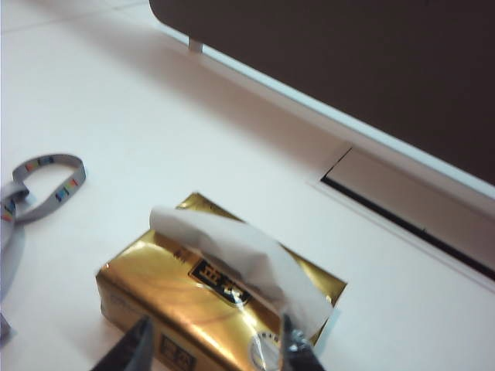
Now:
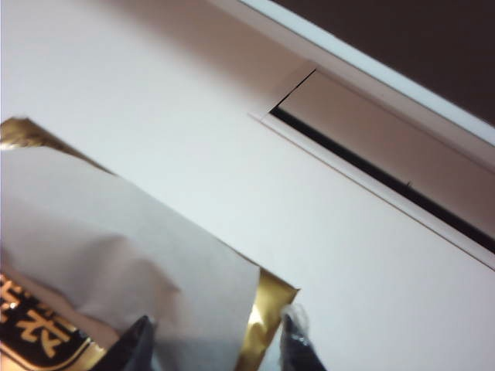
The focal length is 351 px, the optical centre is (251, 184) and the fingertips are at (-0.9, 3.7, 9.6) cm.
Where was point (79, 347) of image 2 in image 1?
[247, 297]
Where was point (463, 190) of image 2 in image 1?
[467, 233]
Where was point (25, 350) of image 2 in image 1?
[227, 296]
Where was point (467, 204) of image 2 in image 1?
[470, 243]
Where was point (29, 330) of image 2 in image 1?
[226, 288]
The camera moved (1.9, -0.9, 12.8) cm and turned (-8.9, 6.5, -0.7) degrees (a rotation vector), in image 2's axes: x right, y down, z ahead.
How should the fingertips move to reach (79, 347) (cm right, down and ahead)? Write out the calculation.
Match in image 1: (247, 297)
Lens distortion: small
Corrected for the turn = (247, 297) rotated by (8.9, -6.5, 0.7) degrees = (207, 240)
Disparity in x = 207 - 79 = 128 px
Pixels from centre = 207 - 251 = -44 px
Depth = (focal length · move right - pixels from centre · move ahead) / disparity = (351 · 1.9 - (-44) · 12.8) / 128 = (666.9 - (-563.2)) / 128 = 1230.1 / 128 = 9.6 cm
Right of the camera = (x - centre x) · depth / focal length = (79 - 251) · 9.6 / 351 = -4.7 cm
Down from the camera = (y - centre y) · depth / focal length = (347 - 184) · 9.6 / 351 = 4.5 cm
From the fingertips = (right, down, depth) - fingertips = (-4.7, 4.5, 9.6) - (-0.9, 3.7, 9.6) = (-3.8, 0.8, 0.0) cm
Between the fingers? maybe
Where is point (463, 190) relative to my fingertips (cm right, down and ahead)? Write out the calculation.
Match in image 1: (467, 233)
Lens distortion: small
Corrected for the turn = (467, 233) rotated by (8.9, -6.5, 0.7) degrees = (413, 179)
Disparity in x = 413 - 463 = -50 px
Pixels from centre = 413 - 251 = 162 px
Depth = (focal length · move right - pixels from centre · move ahead) / disparity = (351 · 1.9 - 162 · 12.8) / (-50) = (666.9 - 2073.6) / (-50) = -1406.7 / (-50) = 28.1 cm
Right of the camera = (x - centre x) · depth / focal length = (463 - 251) · 28.1 / 351 = 17.0 cm
Down from the camera = (y - centre y) · depth / focal length = (190 - 184) · 28.1 / 351 = 0.5 cm
From the fingertips = (right, down, depth) - fingertips = (17.0, 0.5, 28.1) - (-0.9, 3.7, 9.6) = (17.9, -3.2, 18.5) cm
Between the fingers? no
